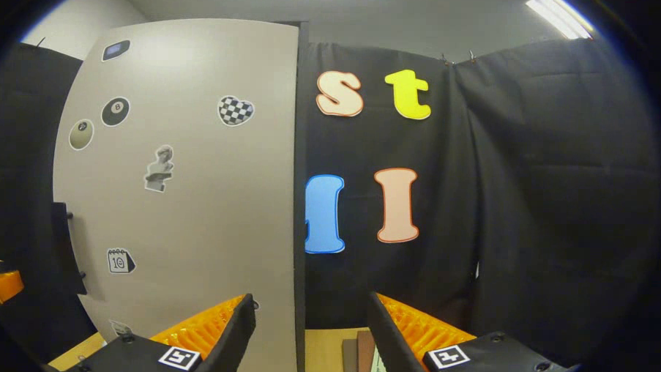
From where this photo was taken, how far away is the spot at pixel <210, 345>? 72 millimetres.
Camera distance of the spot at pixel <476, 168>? 756 millimetres.
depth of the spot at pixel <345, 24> 842 millimetres.
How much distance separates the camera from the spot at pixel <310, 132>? 765 millimetres.
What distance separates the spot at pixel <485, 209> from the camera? 707 millimetres.
